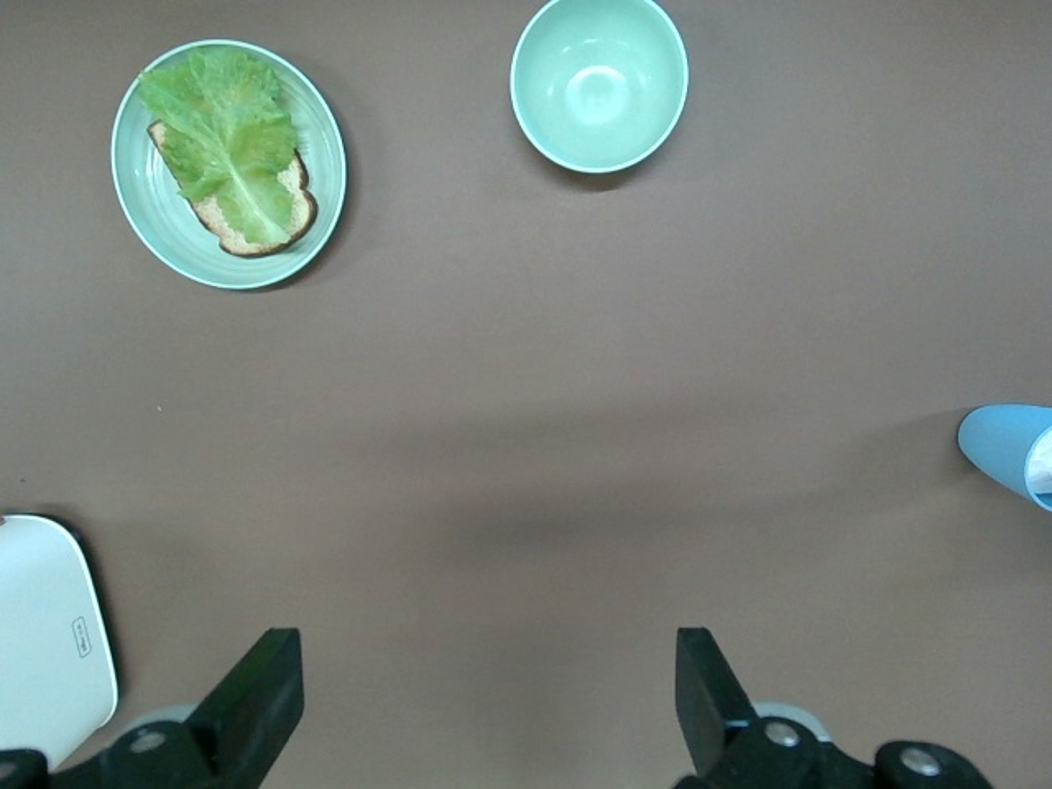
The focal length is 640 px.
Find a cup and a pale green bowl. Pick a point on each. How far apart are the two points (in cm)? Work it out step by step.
Cup: at (998, 436), depth ~ 52.5 cm
Pale green bowl: at (597, 64), depth ~ 51.3 cm
Offset in the image plane ~ 45.1 cm
Depth offset = 52.5 - 51.3 = 1.2 cm
Total distance = sqrt(offset in the image plane**2 + depth offset**2) = sqrt(45.1**2 + 1.2**2) = 45.1 cm
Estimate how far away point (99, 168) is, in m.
0.555
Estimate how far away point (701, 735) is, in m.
0.127
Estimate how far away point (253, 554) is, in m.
0.619
